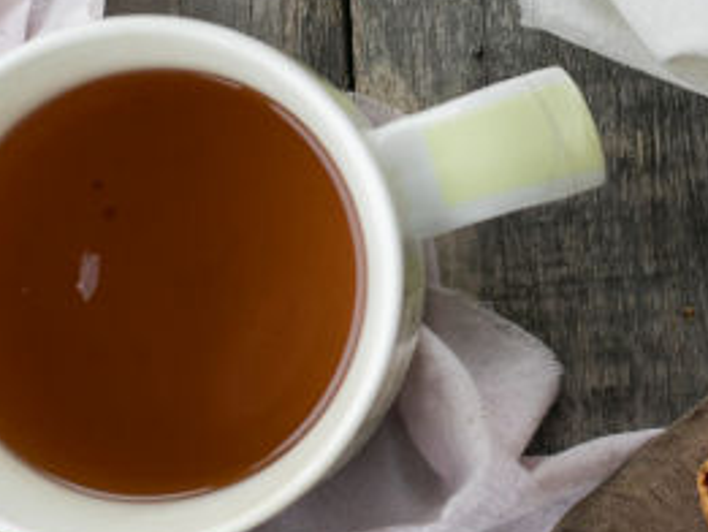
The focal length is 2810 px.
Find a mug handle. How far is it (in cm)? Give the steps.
Position in the image: (489, 153)
Opposite edges: (389, 183), (592, 123)
Size in pixels = sqrt((592 - 389)^2 + (183 - 123)^2) = 212 px
True size ≈ 3.4 cm
Distance from the camera = focal length * true size / size in pixels = 2810 * 3.4 / 212 = 45.1 cm
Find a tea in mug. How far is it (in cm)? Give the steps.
Position in the image: (150, 283)
Opposite edges: (14, 451), (286, 115)
Size in pixels = sqrt((286 - 14)^2 + (451 - 115)^2) = 432 px
True size ≈ 7.4 cm
Distance from the camera = focal length * true size / size in pixels = 2810 * 7.4 / 432 = 48.1 cm
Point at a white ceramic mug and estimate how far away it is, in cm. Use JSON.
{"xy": [386, 218], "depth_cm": 44.9}
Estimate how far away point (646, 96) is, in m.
0.532
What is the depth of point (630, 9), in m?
0.515
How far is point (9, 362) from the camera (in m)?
0.478
